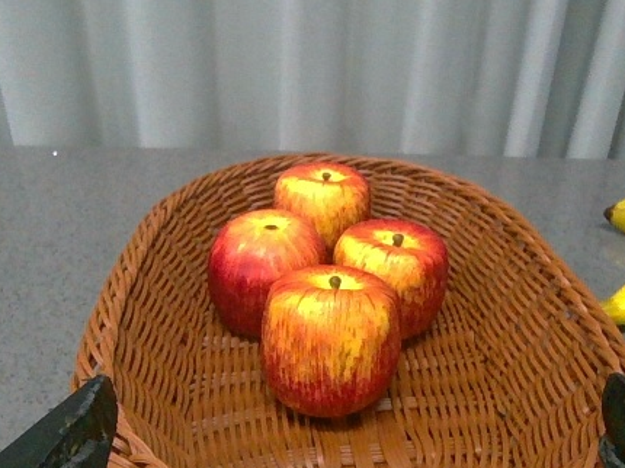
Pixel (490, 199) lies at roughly 38.9 centimetres from the camera.
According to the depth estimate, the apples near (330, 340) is 25.0 centimetres from the camera.
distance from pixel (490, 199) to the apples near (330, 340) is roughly 19.0 centimetres
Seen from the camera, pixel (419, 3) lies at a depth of 61.0 centimetres.
